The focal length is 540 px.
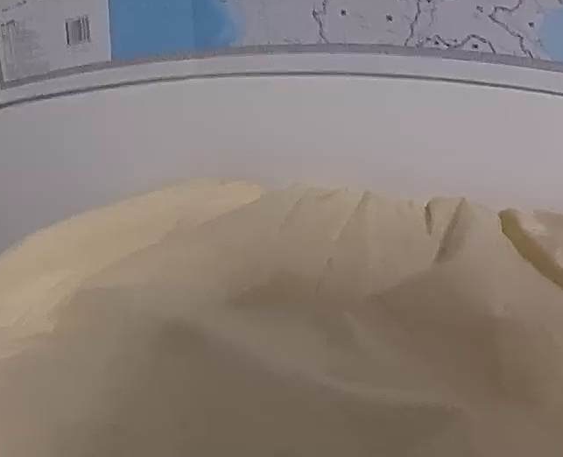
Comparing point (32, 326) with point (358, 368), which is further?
point (32, 326)

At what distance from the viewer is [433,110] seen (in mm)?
300

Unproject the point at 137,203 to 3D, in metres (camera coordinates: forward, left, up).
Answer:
(0.322, 0.088, 0.018)

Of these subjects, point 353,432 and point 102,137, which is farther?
point 102,137

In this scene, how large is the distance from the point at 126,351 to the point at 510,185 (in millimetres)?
232

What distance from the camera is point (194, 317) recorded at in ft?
0.67

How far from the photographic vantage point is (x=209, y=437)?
148 mm

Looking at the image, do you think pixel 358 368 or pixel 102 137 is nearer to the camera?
pixel 358 368

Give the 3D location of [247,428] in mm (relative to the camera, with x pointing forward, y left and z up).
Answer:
(147, 11, -56)

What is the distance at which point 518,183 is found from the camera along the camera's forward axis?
0.30 metres

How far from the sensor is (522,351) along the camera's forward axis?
153mm

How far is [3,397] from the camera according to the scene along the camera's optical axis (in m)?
0.19

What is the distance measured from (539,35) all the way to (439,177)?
0.10 metres

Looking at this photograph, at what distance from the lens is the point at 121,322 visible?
0.21 metres

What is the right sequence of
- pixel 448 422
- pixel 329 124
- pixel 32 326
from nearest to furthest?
pixel 448 422 < pixel 32 326 < pixel 329 124

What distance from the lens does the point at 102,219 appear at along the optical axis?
31.2 cm

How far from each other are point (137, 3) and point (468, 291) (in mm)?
289

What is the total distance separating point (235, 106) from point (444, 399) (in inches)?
9.82

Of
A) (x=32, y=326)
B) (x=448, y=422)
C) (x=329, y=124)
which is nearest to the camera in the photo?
(x=448, y=422)

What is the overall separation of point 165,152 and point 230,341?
225 mm

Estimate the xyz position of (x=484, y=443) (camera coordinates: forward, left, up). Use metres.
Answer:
(0.127, -0.053, -0.056)

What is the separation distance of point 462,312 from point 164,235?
0.562 ft

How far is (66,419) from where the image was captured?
16.8 cm
